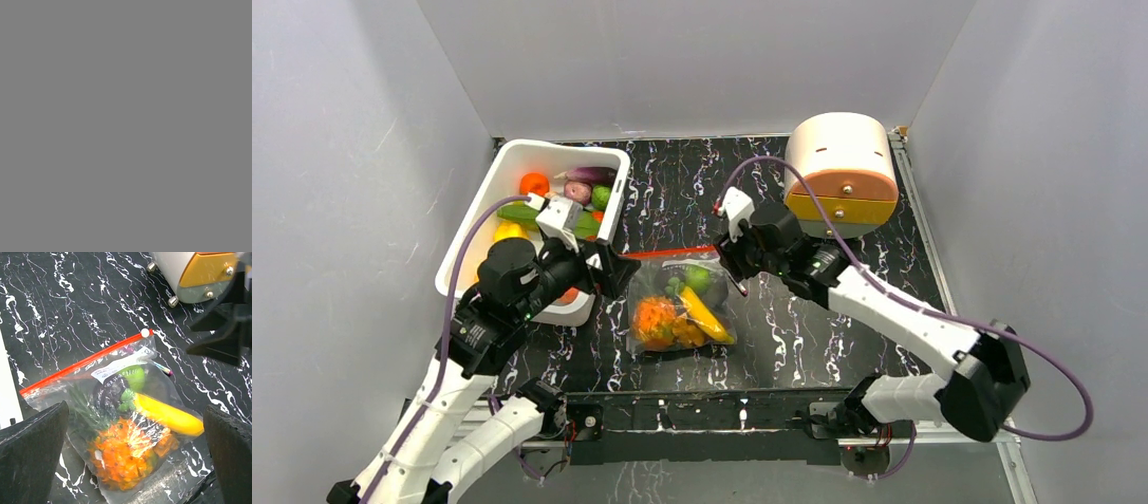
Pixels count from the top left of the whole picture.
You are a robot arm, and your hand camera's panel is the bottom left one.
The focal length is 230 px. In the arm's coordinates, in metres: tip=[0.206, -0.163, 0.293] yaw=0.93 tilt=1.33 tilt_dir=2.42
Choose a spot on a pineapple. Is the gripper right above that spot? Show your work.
Pineapple: at (123, 453)
Going straight down, the gripper lands at: (91, 452)
Error right in the image: about 0.042 m
Error up in the image: about -0.005 m
Image right, in the arm's axes = (cos(yaw), sin(yaw)) = (cos(0.93), sin(0.93)) = (0.598, 0.802)
Image up, in the arm's axes = (-sin(yaw), cos(yaw)) = (-0.802, 0.598)
Move = error right * image right + error up * image up = 0.042 * (0.598, 0.802) + (-0.005) * (-0.802, 0.598) = (0.029, 0.031) m
New position = tip + move = (0.206, -0.163) + (0.029, 0.031) = (0.235, -0.132) m
Length of the move = sqrt(0.029^2 + 0.031^2) = 0.042 m
Lined up (within 0.02 m)? 0.042 >= 0.02, so no
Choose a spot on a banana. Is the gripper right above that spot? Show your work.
Banana: at (163, 416)
Going straight down, the gripper lands at: (91, 452)
Error right in the image: about 0.105 m
Error up in the image: about 0.056 m
Image right, in the arm's axes = (cos(yaw), sin(yaw)) = (cos(0.93), sin(0.93)) = (0.598, 0.802)
Image up, in the arm's axes = (-sin(yaw), cos(yaw)) = (-0.802, 0.598)
Move = error right * image right + error up * image up = 0.105 * (0.598, 0.802) + 0.056 * (-0.802, 0.598) = (0.018, 0.118) m
New position = tip + move = (0.206, -0.163) + (0.018, 0.118) = (0.224, -0.045) m
Length of the move = sqrt(0.018^2 + 0.118^2) = 0.119 m
Lined up (within 0.02 m)? 0.119 >= 0.02, so no
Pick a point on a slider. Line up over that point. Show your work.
Slider: at (145, 333)
Going straight down, the gripper lands at: (91, 452)
Error right in the image: about 0.092 m
Error up in the image: about 0.248 m
Image right, in the arm's axes = (cos(yaw), sin(yaw)) = (cos(0.93), sin(0.93)) = (0.598, 0.802)
Image up, in the arm's axes = (-sin(yaw), cos(yaw)) = (-0.802, 0.598)
Move = error right * image right + error up * image up = 0.092 * (0.598, 0.802) + 0.248 * (-0.802, 0.598) = (-0.144, 0.222) m
New position = tip + move = (0.206, -0.163) + (-0.144, 0.222) = (0.062, 0.059) m
Length of the move = sqrt((-0.144)^2 + 0.222^2) = 0.265 m
Lined up to begin with (within 0.02 m)? 0.265 >= 0.02, so no
